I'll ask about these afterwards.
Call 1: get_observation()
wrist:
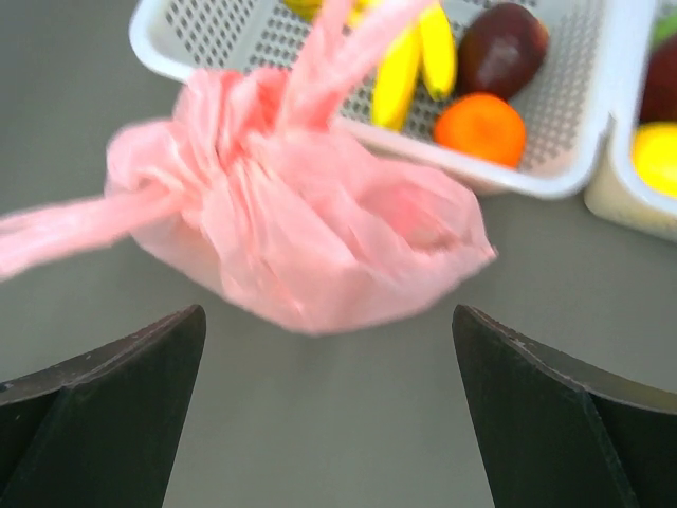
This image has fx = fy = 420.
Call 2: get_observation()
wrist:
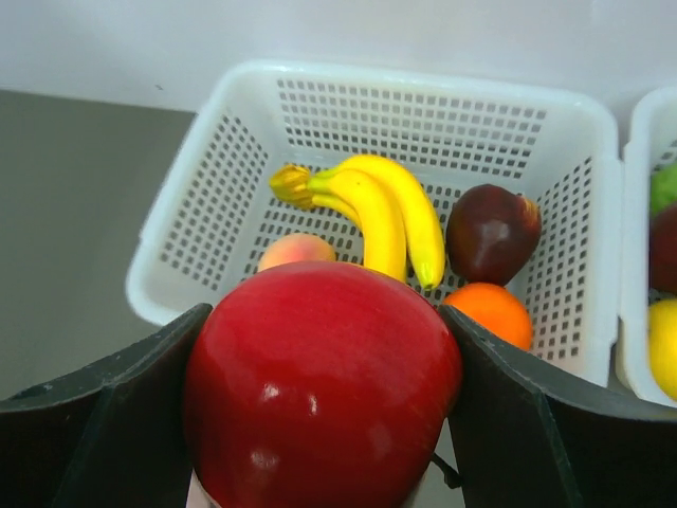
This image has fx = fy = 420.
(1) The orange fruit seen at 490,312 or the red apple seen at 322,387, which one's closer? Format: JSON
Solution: {"result": "red apple"}
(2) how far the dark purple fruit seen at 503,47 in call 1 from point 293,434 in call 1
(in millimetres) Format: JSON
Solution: {"result_mm": 361}
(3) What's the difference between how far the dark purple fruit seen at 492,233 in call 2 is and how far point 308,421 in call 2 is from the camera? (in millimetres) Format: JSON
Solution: {"result_mm": 248}
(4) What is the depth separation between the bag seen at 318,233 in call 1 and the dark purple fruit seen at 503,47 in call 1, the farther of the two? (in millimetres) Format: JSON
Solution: {"result_mm": 132}
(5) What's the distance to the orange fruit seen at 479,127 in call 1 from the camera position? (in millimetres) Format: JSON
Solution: {"result_mm": 332}
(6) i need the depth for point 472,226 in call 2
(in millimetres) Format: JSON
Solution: {"result_mm": 341}
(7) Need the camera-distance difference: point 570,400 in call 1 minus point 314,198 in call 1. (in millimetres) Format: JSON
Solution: {"result_mm": -133}
